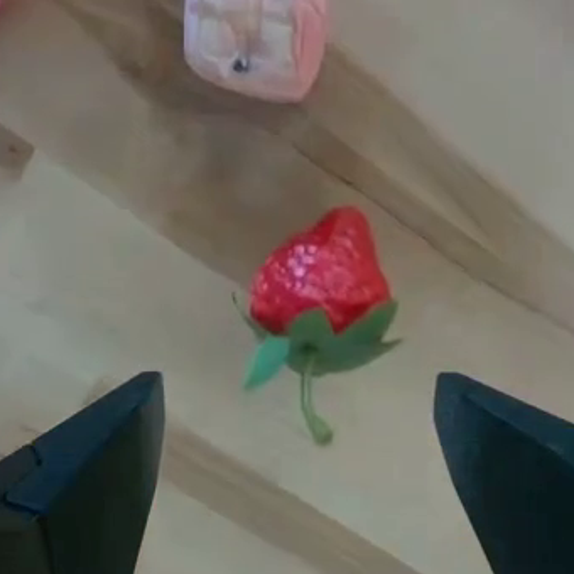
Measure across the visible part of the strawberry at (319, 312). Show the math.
True span ≈ 3.2 cm
Edges: (261, 267), (375, 356)
Span in the image = sqrt((375 - 261)^2 + (356 - 267)^2) = 145 px
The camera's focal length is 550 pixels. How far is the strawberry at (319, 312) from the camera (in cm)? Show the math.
Depth = focal length * true span / span in the image = 550 * 3.2 / 145 = 12.1 cm
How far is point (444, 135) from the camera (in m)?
0.126
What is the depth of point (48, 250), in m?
0.141
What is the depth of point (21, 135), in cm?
13.2
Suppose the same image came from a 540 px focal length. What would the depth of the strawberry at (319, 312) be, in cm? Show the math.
Depth = focal length * true span / span in the image = 540 * 3.2 / 145 = 11.9 cm
